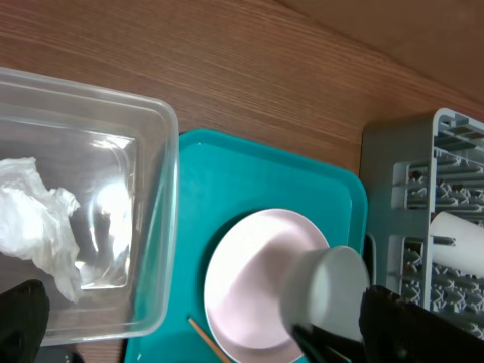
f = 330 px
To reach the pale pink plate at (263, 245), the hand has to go right.
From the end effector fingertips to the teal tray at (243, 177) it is 12.5 in.
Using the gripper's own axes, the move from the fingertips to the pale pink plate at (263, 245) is 2.8 in right, 6.9 in down and 10.2 in forward.
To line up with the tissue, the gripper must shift left.
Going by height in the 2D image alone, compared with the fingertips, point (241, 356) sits lower.
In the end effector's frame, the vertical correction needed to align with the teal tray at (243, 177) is 4.0 in down.
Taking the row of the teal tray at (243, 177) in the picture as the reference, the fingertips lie below it.
